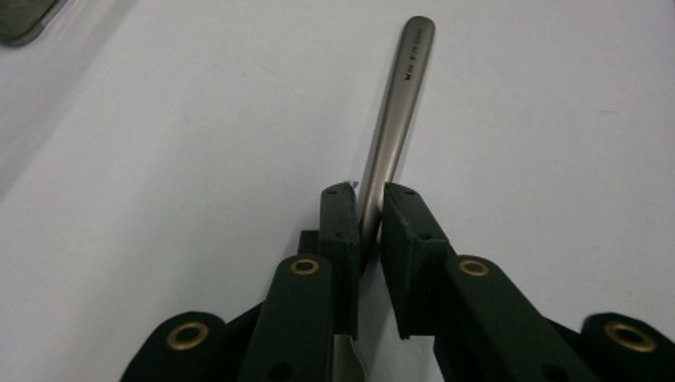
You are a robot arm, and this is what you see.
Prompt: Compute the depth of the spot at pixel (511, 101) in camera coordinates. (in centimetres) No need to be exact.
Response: 14

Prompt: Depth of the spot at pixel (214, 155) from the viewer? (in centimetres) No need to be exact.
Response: 13

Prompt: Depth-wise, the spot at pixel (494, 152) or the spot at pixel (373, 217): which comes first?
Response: spot at pixel (373, 217)

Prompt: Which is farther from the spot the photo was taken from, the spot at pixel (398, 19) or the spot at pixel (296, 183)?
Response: spot at pixel (398, 19)

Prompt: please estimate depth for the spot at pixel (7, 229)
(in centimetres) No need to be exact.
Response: 12

